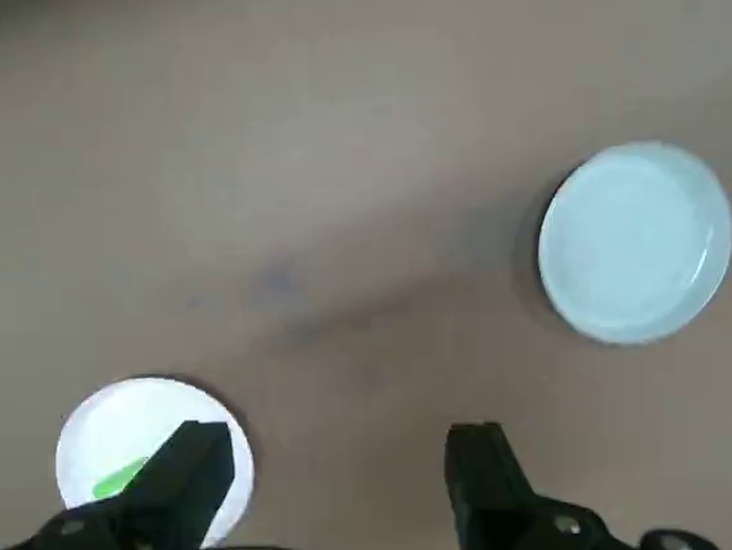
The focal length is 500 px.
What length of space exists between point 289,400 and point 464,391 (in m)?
0.171

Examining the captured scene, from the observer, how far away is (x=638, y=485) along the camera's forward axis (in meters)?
0.507

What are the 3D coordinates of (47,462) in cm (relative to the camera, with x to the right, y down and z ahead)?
(-30.9, 18.2, 48.6)

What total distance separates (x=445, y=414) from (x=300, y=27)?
1.259 feet

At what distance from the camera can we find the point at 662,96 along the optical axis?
456 millimetres

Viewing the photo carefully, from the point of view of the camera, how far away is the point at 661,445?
502 millimetres

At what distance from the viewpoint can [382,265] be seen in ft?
1.543

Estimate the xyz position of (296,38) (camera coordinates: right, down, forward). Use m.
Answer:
(-0.061, -0.209, 0.440)

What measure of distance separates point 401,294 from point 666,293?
0.843 ft

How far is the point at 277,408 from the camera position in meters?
0.486

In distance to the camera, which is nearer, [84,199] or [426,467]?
[84,199]

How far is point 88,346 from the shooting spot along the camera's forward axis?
18.62 inches

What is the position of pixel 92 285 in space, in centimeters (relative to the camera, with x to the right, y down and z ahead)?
(-25.3, 1.0, 46.5)

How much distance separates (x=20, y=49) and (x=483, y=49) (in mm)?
405

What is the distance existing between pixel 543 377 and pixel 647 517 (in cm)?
19.4

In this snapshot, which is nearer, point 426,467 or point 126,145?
point 126,145

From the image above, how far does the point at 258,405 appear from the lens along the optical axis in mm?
485

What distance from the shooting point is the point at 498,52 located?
447 millimetres

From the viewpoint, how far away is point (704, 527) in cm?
51.5

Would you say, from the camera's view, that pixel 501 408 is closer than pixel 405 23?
No

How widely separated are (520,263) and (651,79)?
20.7 centimetres
